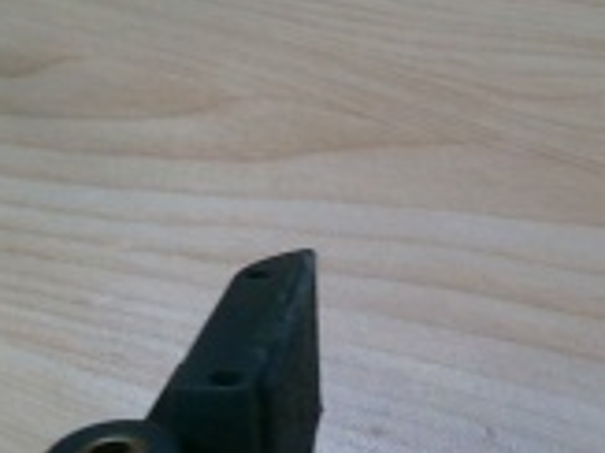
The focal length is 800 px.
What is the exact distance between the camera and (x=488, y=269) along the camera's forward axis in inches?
6.39

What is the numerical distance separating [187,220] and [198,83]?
0.161 ft

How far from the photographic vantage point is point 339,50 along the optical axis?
0.220 meters

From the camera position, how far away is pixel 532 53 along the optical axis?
21.0cm

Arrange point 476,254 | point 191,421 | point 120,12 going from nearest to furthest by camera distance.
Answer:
1. point 191,421
2. point 476,254
3. point 120,12

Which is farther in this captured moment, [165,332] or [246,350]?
[165,332]

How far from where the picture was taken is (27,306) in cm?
17.0

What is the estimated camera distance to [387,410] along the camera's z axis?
0.143m

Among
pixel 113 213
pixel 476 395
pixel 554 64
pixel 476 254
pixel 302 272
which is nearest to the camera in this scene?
pixel 302 272

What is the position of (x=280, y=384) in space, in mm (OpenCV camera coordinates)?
(-2, 15, 77)

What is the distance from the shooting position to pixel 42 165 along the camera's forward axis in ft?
0.654

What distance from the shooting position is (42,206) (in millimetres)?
190

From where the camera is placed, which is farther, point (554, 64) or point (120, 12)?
point (120, 12)

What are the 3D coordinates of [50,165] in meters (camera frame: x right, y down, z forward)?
(-0.059, -0.014, 0.199)

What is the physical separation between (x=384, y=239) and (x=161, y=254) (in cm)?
4.7

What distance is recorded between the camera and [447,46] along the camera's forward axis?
21.6cm

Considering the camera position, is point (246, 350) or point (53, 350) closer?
point (246, 350)

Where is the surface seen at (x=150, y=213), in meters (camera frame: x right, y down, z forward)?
(-0.033, -0.002, 0.184)

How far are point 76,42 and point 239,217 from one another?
8.6 cm

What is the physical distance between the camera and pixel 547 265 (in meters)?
0.161

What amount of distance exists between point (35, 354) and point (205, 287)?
35mm

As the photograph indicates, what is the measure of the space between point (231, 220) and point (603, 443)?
0.091m

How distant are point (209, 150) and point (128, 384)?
0.065 meters
